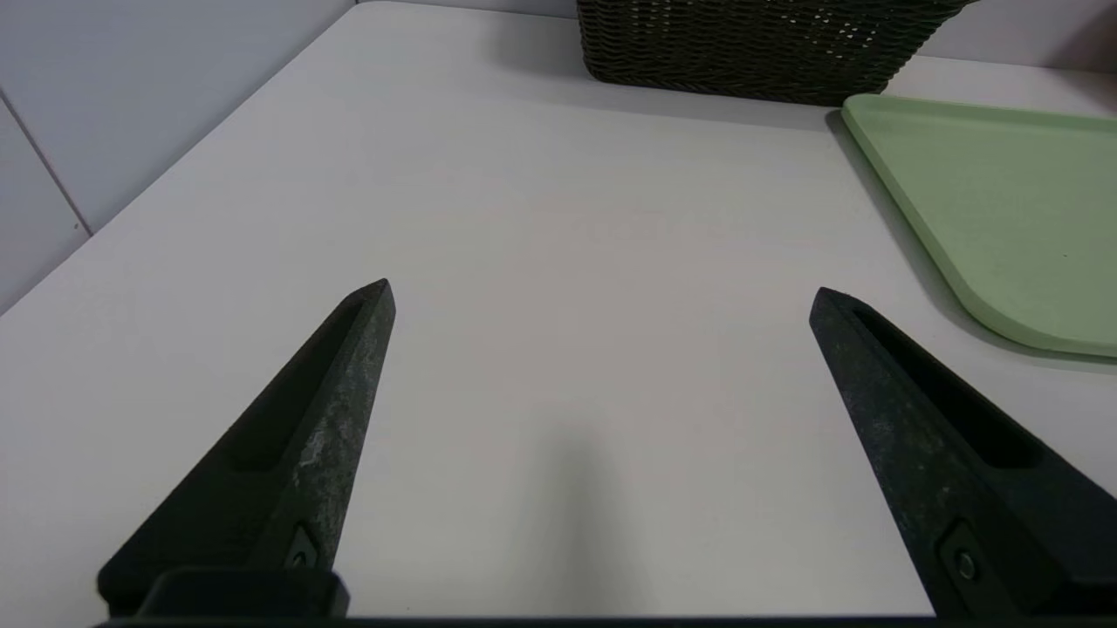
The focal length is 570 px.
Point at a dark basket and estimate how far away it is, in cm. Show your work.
Location: (797, 51)
Endpoints: (584, 52), (914, 52)
Span in the image = 914 - 584 = 330 px
Physical span ≈ 23.9 cm
Distance from the camera = focal length × physical span / span in the image = 570 × 23.9 / 330 = 41.3 cm
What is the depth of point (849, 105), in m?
0.420
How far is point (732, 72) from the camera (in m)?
0.428
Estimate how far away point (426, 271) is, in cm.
27.1
